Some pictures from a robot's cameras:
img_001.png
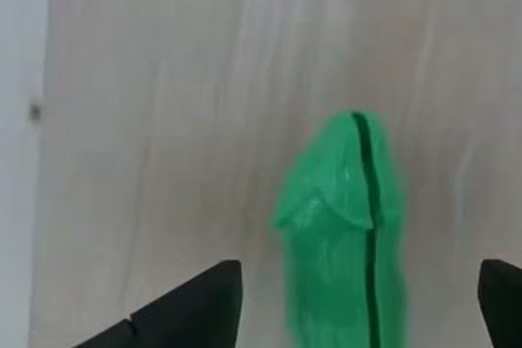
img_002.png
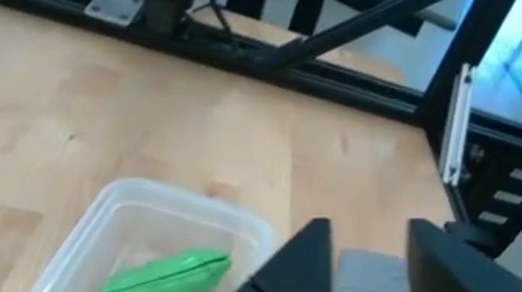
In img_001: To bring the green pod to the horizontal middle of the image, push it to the left.
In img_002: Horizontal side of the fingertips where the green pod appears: left
